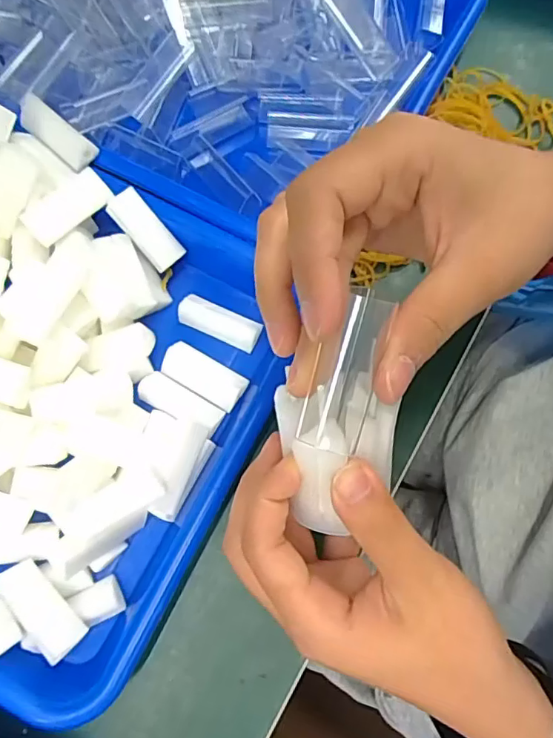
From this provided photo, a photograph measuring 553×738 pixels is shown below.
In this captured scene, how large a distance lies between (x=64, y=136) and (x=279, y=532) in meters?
0.25

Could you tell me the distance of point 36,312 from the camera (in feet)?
0.87

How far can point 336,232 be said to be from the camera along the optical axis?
15.8 centimetres

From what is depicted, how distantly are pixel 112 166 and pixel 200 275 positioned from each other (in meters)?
0.08

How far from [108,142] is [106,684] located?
29.7 centimetres

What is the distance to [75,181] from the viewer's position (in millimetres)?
289

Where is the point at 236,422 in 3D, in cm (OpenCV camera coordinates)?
(-2.2, 2.9, 29.2)

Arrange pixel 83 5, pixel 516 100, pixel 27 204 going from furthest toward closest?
1. pixel 516 100
2. pixel 83 5
3. pixel 27 204

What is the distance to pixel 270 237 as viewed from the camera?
193 millimetres

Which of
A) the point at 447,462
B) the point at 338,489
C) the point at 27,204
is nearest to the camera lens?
the point at 338,489

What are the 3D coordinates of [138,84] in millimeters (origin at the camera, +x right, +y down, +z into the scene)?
(-85, -176, 334)

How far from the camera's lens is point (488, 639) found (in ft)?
0.64

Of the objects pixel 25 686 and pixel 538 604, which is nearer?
pixel 25 686

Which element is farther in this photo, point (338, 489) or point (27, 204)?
point (27, 204)

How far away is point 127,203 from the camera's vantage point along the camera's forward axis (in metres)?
0.29

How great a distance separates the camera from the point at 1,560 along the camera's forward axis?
0.851 ft

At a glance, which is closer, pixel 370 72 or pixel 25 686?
pixel 25 686

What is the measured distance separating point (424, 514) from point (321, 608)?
0.29m

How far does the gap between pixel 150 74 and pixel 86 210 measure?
0.363 ft

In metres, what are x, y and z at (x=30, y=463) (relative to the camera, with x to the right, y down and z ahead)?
(-0.117, 0.045, 0.254)

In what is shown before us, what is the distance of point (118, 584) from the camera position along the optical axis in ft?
0.89

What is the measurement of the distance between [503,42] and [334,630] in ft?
1.29

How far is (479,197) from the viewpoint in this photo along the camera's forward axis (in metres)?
0.17
